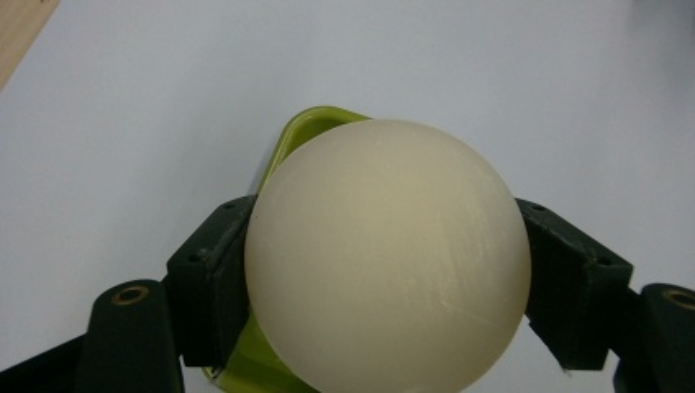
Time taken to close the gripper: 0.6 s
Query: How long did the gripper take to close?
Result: 0.6 s
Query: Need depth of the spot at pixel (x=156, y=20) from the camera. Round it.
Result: 22 cm.
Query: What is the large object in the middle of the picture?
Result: It is a cream-white ball.
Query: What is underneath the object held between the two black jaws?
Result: A green tray
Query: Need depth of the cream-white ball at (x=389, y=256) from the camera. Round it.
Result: 7 cm.
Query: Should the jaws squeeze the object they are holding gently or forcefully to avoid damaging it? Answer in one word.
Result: Gently
